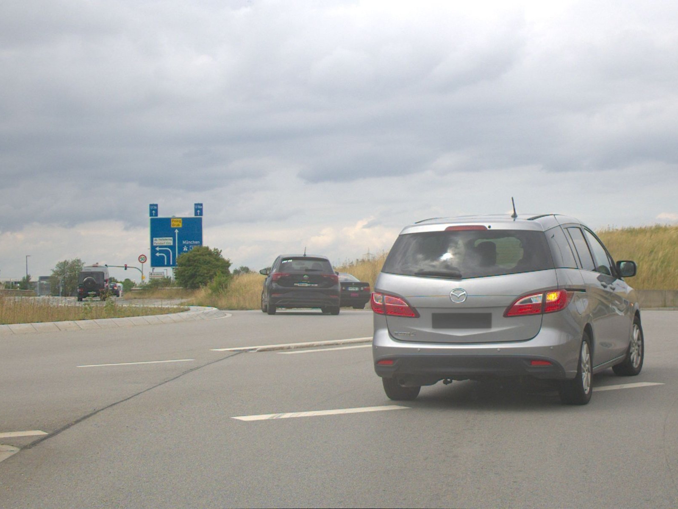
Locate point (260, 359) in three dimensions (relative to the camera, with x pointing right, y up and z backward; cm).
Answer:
(-98, -129, -1802)

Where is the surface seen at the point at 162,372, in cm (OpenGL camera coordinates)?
(-193, -127, -1583)

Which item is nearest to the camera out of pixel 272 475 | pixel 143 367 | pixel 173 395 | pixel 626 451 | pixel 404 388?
pixel 272 475

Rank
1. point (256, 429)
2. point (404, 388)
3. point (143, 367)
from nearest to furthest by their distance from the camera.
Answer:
point (256, 429) < point (404, 388) < point (143, 367)

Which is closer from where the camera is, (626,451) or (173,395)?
(626,451)

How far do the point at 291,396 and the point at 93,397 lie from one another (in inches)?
70.6

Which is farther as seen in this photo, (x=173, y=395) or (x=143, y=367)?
(x=143, y=367)

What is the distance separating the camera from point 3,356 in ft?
62.5

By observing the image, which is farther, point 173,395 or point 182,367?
point 182,367

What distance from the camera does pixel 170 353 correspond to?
19.0 metres

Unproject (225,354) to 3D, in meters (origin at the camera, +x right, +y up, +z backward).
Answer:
(-1.47, -1.29, -18.87)

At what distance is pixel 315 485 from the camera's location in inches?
333

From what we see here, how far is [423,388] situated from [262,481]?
3311 millimetres

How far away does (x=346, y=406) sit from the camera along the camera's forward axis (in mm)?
11887

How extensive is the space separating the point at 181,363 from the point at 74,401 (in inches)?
169

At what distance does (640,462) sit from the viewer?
9.29m

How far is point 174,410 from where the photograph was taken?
1194 cm

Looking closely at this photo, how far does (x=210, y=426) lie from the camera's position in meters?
10.9

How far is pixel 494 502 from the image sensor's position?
7.96 metres

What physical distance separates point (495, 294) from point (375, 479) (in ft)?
9.47

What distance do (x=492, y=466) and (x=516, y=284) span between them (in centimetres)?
244

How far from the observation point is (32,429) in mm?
10903

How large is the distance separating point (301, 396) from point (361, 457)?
343cm
